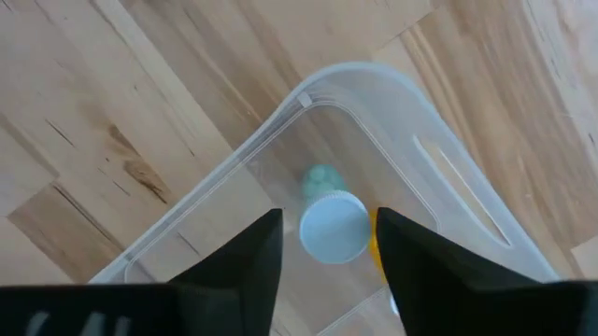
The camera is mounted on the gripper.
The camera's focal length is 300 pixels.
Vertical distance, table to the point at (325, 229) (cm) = 6.8
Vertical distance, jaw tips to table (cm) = 6.5
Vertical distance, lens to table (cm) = 16.6
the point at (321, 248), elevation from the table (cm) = 6.8
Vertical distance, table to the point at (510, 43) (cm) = 0.0
